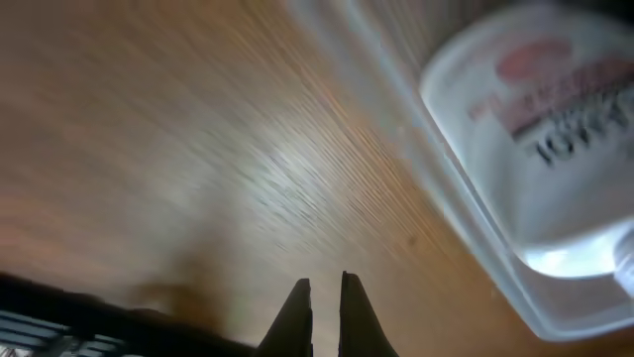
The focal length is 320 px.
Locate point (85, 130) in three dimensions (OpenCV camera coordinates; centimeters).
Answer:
(-10.8, -2.2, 15.1)

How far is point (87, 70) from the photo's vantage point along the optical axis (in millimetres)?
133

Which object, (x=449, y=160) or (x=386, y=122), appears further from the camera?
(x=449, y=160)

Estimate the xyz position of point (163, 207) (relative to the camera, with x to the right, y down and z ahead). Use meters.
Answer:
(-0.089, 0.018, 0.190)

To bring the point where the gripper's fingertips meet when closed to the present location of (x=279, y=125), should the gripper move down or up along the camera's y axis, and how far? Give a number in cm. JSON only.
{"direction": "up", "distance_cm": 6.1}

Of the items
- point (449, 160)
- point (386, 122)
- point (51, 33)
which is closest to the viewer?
point (51, 33)

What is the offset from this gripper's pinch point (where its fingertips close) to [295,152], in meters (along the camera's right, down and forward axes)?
(-0.010, -0.048, 0.078)

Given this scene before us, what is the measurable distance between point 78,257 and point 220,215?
0.345ft

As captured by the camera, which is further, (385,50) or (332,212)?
(332,212)

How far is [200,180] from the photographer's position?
179 millimetres

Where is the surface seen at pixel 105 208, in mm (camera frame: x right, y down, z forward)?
(-122, 18, 186)

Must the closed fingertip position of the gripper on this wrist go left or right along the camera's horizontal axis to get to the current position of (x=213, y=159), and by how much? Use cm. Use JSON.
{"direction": "left", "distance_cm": 5.3}

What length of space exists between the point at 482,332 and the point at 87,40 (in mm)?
460

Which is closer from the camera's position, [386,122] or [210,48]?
[210,48]

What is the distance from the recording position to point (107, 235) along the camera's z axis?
0.202 meters

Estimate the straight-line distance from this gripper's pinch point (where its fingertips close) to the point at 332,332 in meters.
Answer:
0.277

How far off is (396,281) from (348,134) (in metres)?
0.166

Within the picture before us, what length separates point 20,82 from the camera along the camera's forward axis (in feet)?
0.438

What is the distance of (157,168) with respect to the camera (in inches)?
6.70

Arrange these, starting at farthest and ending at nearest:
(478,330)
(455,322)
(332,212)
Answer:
(478,330), (455,322), (332,212)

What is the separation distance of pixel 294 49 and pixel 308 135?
1.76 inches

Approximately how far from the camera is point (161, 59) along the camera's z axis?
0.133m

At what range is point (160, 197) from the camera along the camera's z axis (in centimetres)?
18.5

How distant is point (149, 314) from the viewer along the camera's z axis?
0.274 meters

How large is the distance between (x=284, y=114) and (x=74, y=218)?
0.143 m

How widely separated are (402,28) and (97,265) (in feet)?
0.791

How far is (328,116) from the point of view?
0.523 feet
